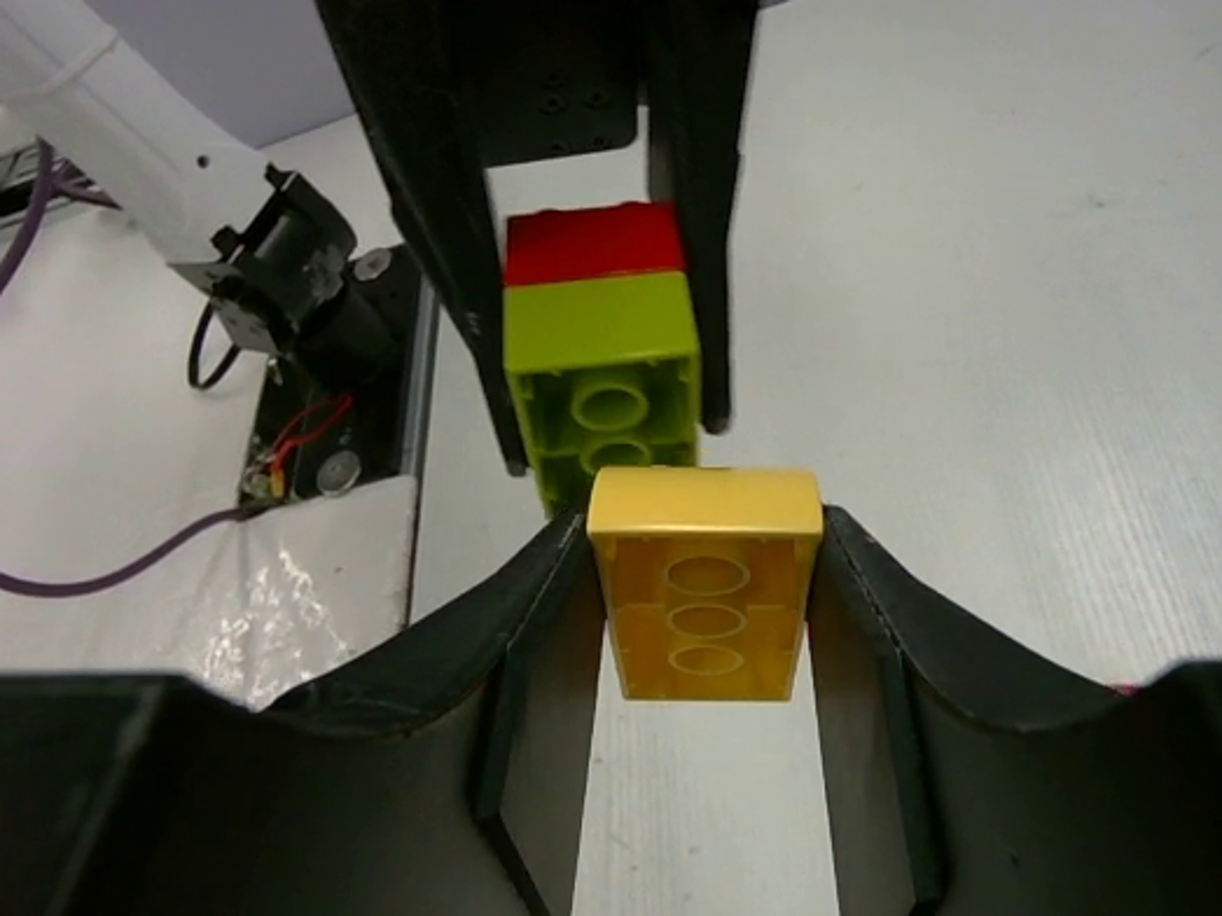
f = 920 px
How long is the red lego at pixel (627, 239) please?
Roughly 31 millimeters

Next: the yellow brick at pixel (704, 550) or the red lego at pixel (627, 239), which is closer to the camera?
The yellow brick

Depth estimate for the lime green lego at pixel (601, 351), please.
Roughly 151 millimeters

